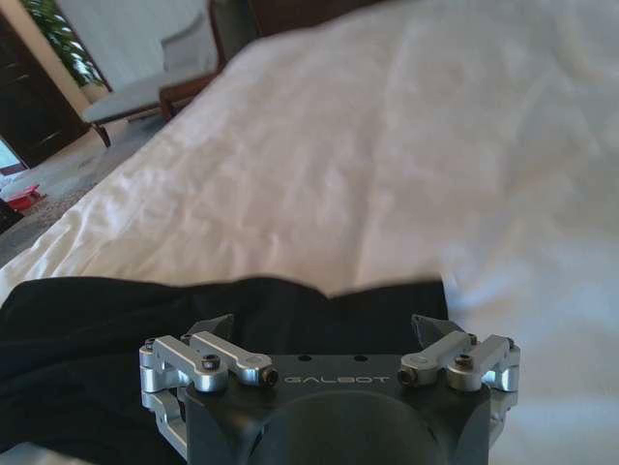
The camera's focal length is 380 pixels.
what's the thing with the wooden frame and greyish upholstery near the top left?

it's a chair.

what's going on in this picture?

a robot gripper is held over a bed with pale covers and a dark piece of cloth on it, with a chair and part of a room behind.

Tell me which of the surface at 128,124 and the surface at 447,162 sits nearer to the lens.

the surface at 447,162

Pick the farther one: the surface at 586,322 or the black fabric at 98,339.

the black fabric at 98,339

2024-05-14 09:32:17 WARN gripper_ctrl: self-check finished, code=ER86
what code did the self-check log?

it logged ER86.

